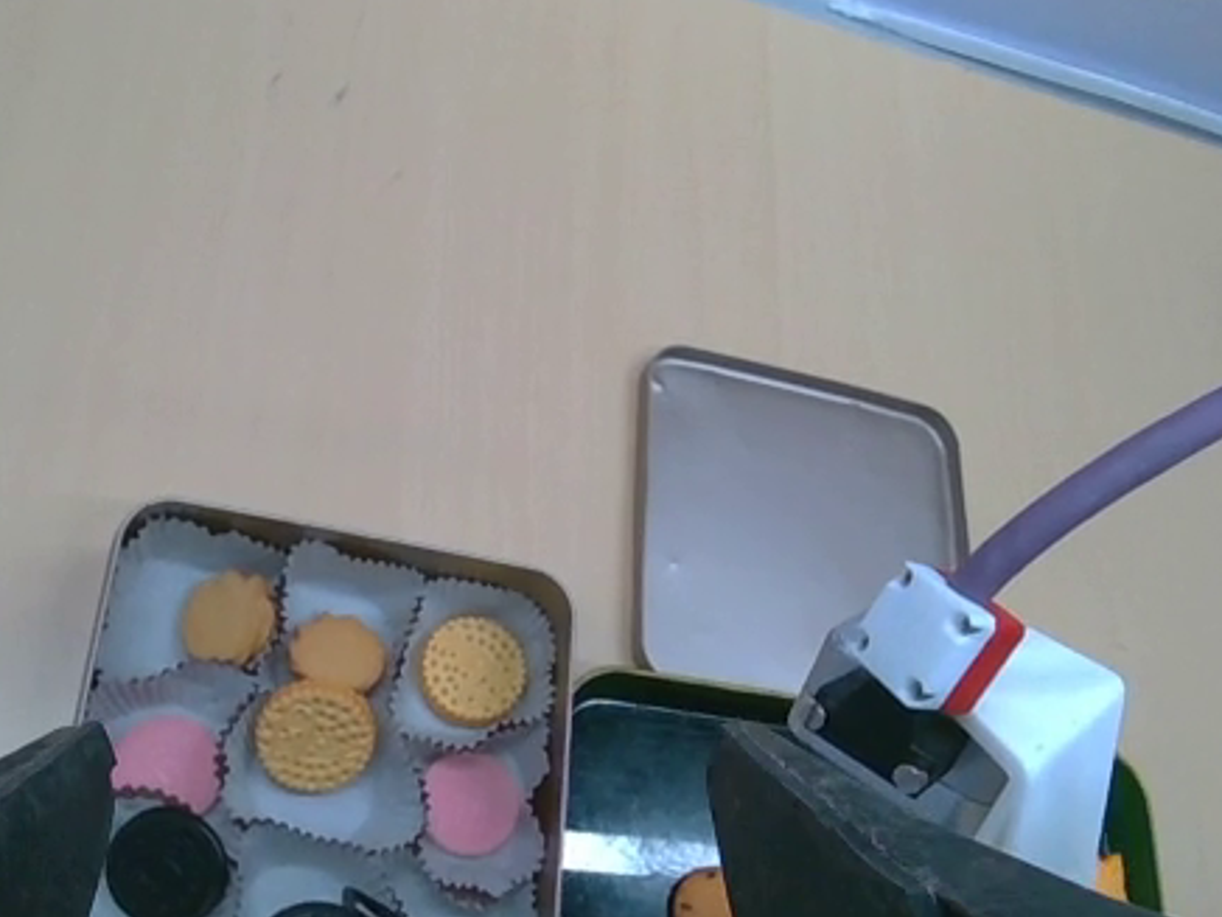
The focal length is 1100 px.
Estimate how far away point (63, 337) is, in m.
0.48
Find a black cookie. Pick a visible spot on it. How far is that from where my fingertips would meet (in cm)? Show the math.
Where the fingertips would meet: pixel (409, 744), depth ≈ 14.9 cm
Black cookie: pixel (169, 873), depth ≈ 40.5 cm
Ahead = object depth − fingertip depth = 40.5 − 14.9 = 25.6 cm
Right of the fingertips ≈ -9.9 cm
Down from the fingertips ≈ 7.6 cm
Distance = √(ahead² + right² + down²) = √(25.6² + (-9.9)² + 7.6²) = 28.5 cm
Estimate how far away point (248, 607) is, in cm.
43.7
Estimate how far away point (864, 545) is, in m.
0.56
